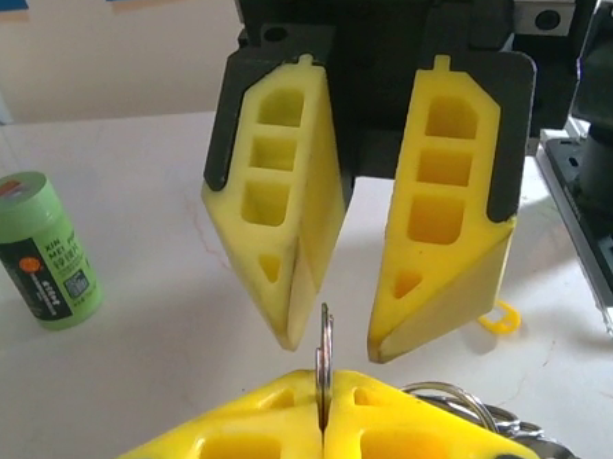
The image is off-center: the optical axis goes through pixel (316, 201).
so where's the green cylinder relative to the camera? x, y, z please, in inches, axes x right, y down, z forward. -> [-7.4, 0.2, 13.3]
